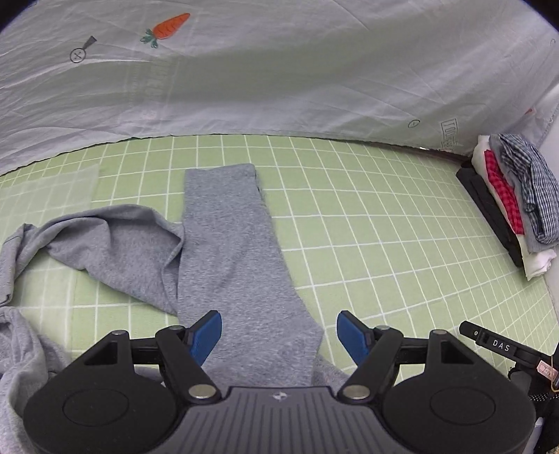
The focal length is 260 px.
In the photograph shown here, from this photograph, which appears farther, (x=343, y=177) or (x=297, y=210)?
(x=343, y=177)

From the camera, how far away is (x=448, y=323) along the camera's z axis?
0.29m

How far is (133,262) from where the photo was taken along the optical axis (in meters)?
0.22

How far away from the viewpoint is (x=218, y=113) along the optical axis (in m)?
0.37

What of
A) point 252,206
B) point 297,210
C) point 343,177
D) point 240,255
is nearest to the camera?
point 240,255

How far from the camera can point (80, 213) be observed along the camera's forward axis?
233 mm

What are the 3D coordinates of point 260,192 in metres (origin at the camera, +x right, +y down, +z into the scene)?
(-0.023, -0.077, 0.318)

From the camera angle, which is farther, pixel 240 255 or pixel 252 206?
pixel 252 206

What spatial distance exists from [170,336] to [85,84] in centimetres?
41.8

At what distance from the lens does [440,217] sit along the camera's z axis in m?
0.41

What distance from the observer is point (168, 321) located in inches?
8.90

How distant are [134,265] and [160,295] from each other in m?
0.04

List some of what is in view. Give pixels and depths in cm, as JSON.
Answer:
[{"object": "green grid mat", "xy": [366, 226], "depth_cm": 34.5}, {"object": "pale carrot-print sheet", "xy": [279, 77], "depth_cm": 33.4}, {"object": "gray hoodie sleeve", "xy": [227, 241], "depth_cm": 26.3}]

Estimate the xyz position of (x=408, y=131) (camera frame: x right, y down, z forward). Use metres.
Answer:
(0.258, -0.243, 0.432)

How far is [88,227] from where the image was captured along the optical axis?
23.5 cm

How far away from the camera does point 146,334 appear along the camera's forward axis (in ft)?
0.70

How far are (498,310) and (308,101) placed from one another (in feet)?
1.61

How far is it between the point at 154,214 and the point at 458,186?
2.025ft
